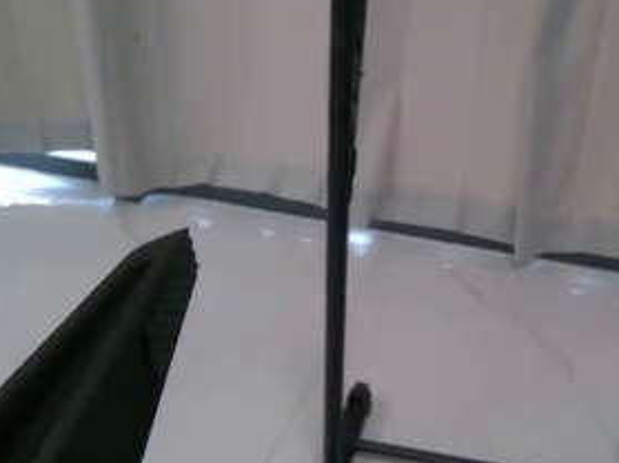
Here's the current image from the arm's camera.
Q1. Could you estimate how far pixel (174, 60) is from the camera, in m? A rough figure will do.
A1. 1.70 meters

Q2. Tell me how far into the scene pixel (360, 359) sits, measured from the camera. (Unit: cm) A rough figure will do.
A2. 128 centimeters

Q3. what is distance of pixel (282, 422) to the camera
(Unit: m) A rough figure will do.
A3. 1.14 meters

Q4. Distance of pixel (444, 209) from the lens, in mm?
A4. 1647 millimeters

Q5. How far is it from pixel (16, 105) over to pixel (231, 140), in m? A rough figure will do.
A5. 0.55 meters

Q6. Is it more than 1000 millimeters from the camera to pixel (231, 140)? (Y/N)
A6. Y

